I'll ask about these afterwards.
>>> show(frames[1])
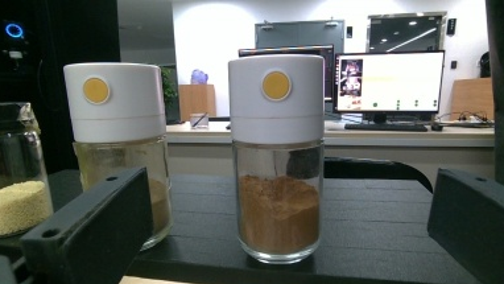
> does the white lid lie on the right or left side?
left
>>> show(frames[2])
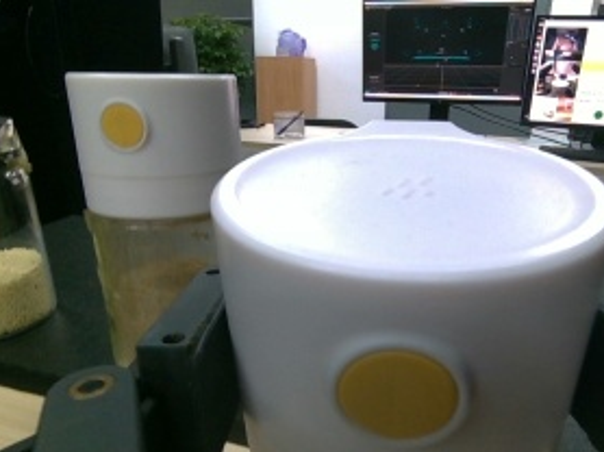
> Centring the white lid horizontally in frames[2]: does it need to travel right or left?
right
